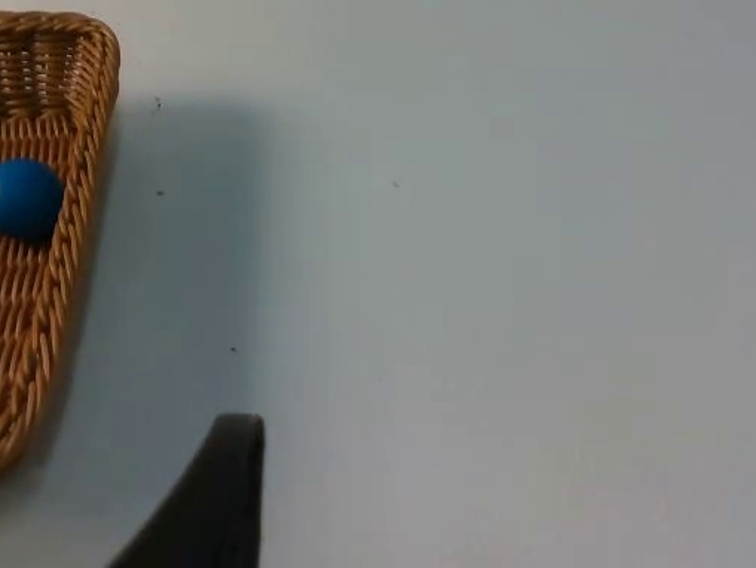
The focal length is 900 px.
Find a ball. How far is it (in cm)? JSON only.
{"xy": [20, 198], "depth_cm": 47.6}
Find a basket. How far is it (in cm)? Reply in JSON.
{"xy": [70, 255], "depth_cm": 43.5}
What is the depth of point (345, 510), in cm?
40.5
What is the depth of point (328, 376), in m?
0.450
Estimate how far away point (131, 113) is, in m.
0.583
